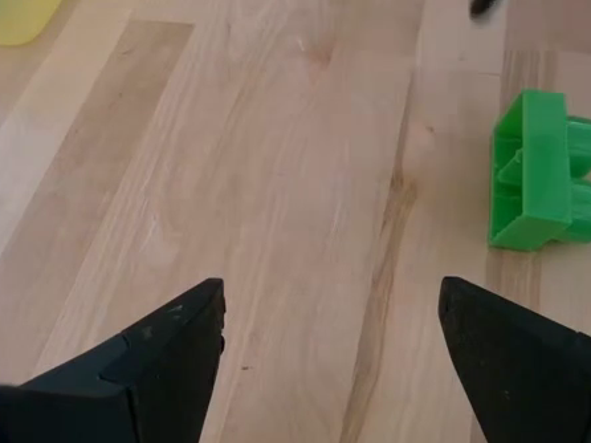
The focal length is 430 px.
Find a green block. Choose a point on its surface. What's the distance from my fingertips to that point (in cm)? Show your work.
Where the fingertips would meet: at (330, 305), depth: about 11.0 cm
Green block: at (550, 206), depth: about 15.8 cm
Forward = object depth - fingertip depth = 15.8 - 11.0 = 4.8 cm
Right of the fingertips: about 8.6 cm
Down from the fingertips: about -2.8 cm
Straight-line distance = sqrt(forward^2 + right^2 + down^2) = sqrt(4.8^2 + 8.6^2 + (-2.8)^2) = 10.2 cm
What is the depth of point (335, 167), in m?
0.216
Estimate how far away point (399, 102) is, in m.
0.228
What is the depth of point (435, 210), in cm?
20.0
